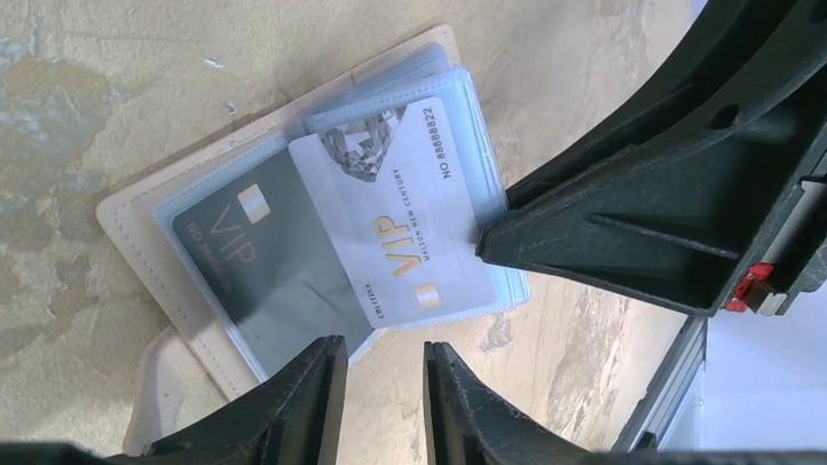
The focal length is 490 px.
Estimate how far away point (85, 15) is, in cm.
12.6
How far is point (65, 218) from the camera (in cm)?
13.0
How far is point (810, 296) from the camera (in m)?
0.550
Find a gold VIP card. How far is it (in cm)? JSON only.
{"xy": [379, 167], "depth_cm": 16.6}
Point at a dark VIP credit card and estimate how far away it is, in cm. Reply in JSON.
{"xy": [251, 235], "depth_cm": 16.4}
